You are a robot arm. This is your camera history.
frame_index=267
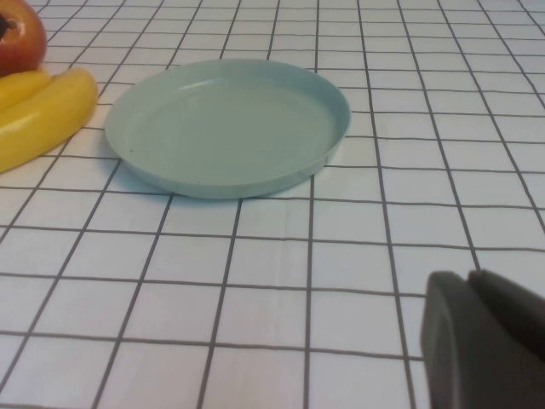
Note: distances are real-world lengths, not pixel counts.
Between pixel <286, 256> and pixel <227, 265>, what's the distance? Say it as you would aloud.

Four centimetres.

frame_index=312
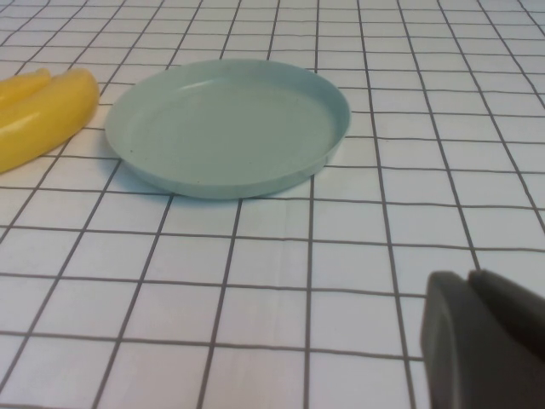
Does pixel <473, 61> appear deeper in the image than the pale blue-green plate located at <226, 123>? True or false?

True.

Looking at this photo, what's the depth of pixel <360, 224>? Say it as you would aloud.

Thirty-four centimetres.

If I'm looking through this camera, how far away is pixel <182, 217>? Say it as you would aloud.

Thirty-five centimetres.

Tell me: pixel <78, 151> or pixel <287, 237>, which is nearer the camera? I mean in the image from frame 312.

Pixel <287, 237>.

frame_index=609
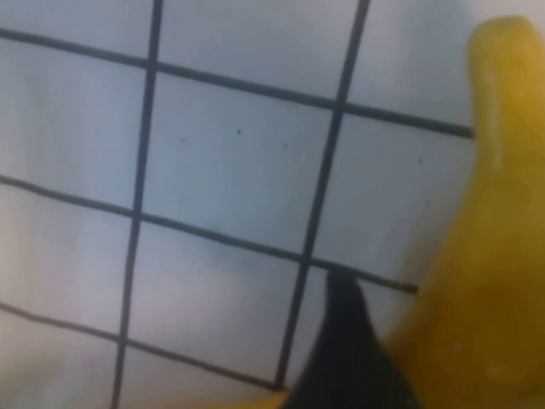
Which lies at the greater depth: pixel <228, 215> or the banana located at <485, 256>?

Pixel <228, 215>.

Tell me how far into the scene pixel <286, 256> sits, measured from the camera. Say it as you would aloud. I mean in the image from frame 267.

Thirty-two centimetres.

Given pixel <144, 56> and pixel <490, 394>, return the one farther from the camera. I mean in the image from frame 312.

Pixel <144, 56>.

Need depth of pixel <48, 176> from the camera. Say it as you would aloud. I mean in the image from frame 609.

Eighteen centimetres.

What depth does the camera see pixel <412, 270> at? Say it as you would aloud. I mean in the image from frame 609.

Fifteen centimetres.

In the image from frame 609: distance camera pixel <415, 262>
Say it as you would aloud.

Fifteen centimetres.

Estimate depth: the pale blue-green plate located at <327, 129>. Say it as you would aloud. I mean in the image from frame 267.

Forty-two centimetres.

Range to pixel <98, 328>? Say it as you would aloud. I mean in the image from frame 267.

Twenty-eight centimetres.

